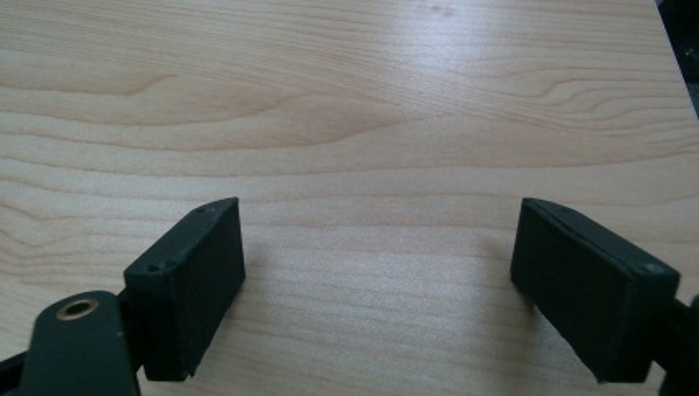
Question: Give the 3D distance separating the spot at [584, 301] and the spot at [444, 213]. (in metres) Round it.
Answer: 0.05 metres

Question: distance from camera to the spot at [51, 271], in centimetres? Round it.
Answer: 10 centimetres

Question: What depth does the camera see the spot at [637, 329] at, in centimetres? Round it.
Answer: 6 centimetres

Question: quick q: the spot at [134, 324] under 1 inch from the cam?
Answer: no

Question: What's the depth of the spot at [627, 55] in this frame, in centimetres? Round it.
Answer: 15 centimetres

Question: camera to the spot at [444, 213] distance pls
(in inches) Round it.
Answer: 5 inches

